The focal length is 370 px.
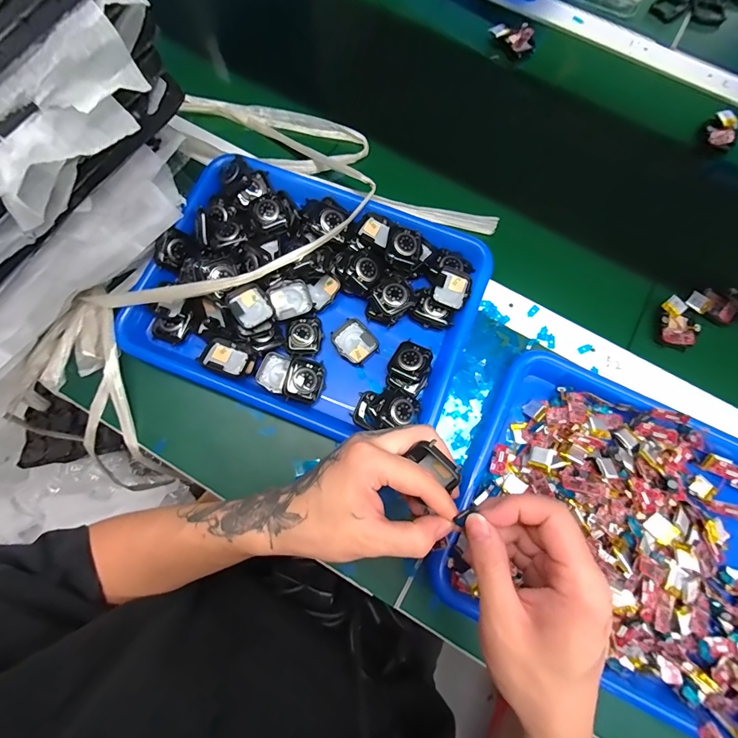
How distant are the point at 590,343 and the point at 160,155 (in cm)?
46.9

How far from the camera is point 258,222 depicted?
396 mm

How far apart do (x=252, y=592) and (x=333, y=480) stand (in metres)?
0.227

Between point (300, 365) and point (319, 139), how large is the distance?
0.961 ft

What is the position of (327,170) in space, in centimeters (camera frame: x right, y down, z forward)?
(-5.0, -24.1, 45.3)

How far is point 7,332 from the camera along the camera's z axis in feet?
1.015

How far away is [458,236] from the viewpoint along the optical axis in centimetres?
39.5

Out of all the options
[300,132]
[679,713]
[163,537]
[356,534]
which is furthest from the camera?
[300,132]

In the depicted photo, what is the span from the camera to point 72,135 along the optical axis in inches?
10.43

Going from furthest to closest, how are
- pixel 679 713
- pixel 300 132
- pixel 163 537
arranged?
pixel 300 132 → pixel 679 713 → pixel 163 537

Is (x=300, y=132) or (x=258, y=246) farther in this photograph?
(x=300, y=132)

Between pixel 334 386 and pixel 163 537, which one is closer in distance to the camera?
pixel 163 537

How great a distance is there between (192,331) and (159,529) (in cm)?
19.6

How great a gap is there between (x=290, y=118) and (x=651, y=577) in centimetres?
60.8

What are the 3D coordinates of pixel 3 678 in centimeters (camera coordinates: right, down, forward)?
(-19.4, 16.4, 19.8)

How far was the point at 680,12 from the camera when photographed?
0.511 metres

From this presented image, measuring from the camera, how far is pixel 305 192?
0.418m

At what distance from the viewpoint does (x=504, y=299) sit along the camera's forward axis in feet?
1.353

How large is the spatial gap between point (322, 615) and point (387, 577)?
0.332 ft

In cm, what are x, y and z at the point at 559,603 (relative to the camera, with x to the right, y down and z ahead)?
(10.0, 12.2, 19.5)

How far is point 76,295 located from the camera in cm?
38.0

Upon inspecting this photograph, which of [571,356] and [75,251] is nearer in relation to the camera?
[75,251]

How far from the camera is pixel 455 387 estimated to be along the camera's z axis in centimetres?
38.7
